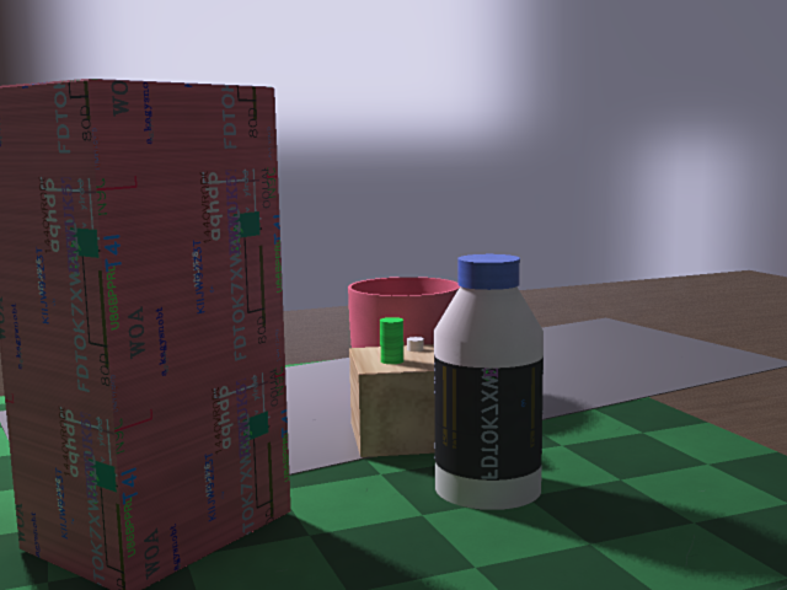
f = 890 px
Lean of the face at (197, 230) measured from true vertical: 0 degrees
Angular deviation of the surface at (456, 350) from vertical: 0 degrees
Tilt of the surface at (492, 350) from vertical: 0 degrees
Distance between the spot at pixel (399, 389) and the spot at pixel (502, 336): 9.7 centimeters
